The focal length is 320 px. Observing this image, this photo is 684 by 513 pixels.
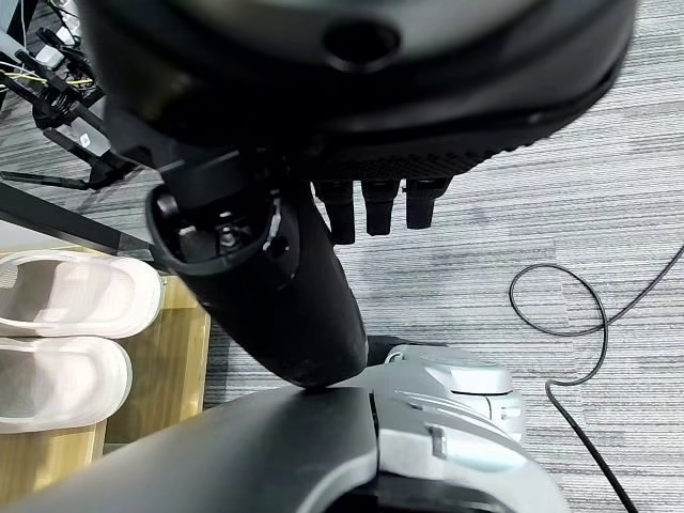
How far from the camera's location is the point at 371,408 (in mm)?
98

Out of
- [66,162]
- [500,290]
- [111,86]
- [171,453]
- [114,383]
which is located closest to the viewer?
[111,86]

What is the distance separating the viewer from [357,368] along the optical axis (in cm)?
11.9

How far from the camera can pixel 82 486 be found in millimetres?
64

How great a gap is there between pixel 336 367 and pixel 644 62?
0.794 meters

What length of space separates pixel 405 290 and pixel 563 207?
11.44 inches

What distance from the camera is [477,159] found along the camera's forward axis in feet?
0.213

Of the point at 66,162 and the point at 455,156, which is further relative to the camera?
the point at 66,162

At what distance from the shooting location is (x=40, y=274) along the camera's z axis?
361 millimetres

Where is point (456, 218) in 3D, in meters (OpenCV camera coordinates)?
(0.209, -0.087, 0.575)

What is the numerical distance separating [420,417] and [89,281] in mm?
399

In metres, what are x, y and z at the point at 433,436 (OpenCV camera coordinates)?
(0.023, 0.042, 0.080)

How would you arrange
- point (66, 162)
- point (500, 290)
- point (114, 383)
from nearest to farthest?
point (114, 383) < point (500, 290) < point (66, 162)

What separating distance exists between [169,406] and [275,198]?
1.823 feet

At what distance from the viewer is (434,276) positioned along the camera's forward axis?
0.558m

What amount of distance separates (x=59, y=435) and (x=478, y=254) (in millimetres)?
612

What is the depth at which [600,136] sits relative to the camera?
54.3 cm

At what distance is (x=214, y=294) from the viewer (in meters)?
0.066

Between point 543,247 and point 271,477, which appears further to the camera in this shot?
point 543,247

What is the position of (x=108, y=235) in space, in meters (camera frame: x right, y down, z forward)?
(-0.258, -0.036, 0.364)

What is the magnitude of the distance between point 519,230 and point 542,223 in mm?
36

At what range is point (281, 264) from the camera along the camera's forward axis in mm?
66

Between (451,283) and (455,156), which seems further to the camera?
(451,283)
